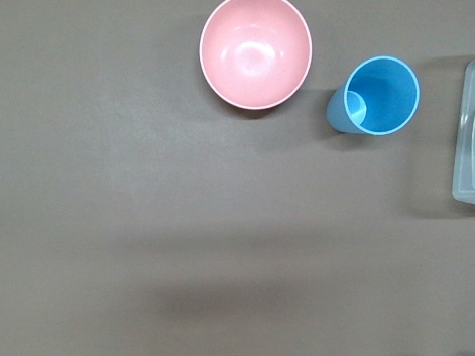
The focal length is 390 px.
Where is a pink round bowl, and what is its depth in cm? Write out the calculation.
Position in the image: (255, 51)
Endpoints: (200, 50), (311, 50)
Size in pixels = 311 - 200 = 111 px
Real size: about 13.4 cm
Depth = focal length * real size / size in pixels = 390 * 13.4 / 111 = 47.1 cm
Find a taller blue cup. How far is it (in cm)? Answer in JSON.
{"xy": [376, 102], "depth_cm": 49.7}
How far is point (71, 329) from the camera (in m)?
0.57
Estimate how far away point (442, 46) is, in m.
0.52
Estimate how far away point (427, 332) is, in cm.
57.7
